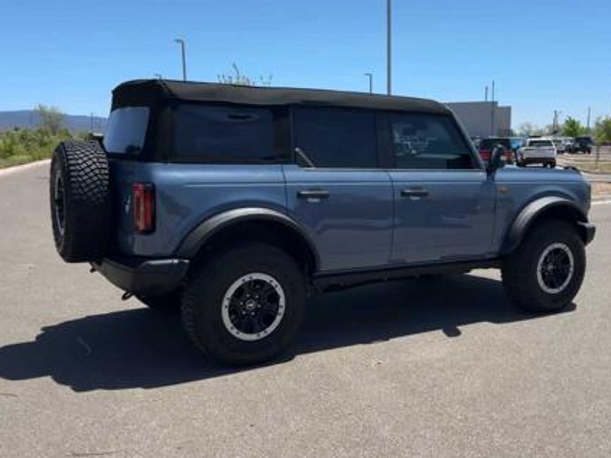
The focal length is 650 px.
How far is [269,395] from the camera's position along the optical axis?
4.11 meters

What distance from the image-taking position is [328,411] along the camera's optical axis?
12.6 feet

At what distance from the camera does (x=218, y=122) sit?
4.51 meters

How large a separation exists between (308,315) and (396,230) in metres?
1.34

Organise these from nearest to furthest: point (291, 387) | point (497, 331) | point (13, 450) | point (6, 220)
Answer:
1. point (13, 450)
2. point (291, 387)
3. point (497, 331)
4. point (6, 220)

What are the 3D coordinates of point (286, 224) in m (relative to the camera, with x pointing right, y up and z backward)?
(-0.13, 0.03, -4.53)

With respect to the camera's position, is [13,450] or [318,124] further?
[318,124]

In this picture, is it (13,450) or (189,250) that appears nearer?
(13,450)

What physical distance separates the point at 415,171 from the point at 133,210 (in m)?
2.25

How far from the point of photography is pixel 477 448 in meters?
3.36

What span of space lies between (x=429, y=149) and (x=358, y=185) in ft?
2.98

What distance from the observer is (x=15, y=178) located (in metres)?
24.3

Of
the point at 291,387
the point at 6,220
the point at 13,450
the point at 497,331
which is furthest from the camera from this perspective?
the point at 6,220

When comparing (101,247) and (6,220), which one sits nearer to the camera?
(101,247)

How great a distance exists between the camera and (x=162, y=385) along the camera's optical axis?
429cm

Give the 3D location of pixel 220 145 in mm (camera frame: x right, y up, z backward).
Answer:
(-580, 573, -4491)

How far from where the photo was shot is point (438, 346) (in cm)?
499

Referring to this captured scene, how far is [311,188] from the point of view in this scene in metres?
4.67

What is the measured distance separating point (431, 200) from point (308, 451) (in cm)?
249

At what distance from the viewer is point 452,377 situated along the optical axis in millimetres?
4321

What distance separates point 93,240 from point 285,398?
1646mm

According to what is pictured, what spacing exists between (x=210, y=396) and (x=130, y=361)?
921 millimetres

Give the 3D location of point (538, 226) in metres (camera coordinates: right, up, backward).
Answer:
(2.10, 0.03, -5.85)
